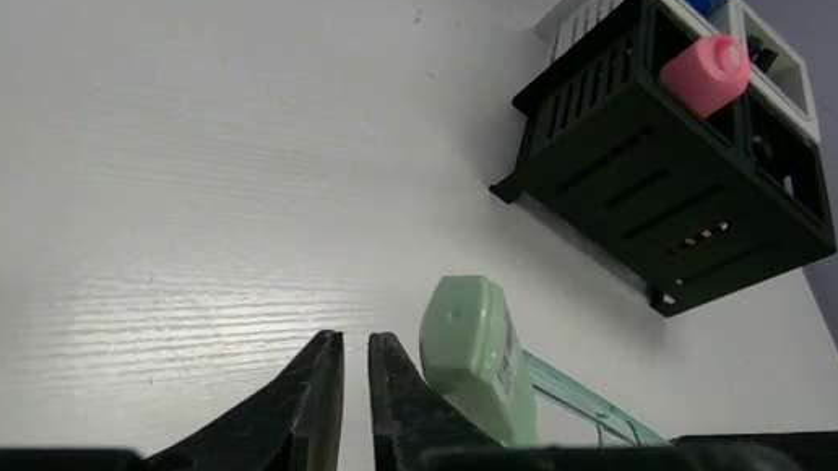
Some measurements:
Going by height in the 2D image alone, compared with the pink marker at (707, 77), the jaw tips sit lower.
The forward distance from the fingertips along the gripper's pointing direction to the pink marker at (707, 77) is 24.1 centimetres.
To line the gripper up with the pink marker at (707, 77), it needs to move 20.0 centimetres right.
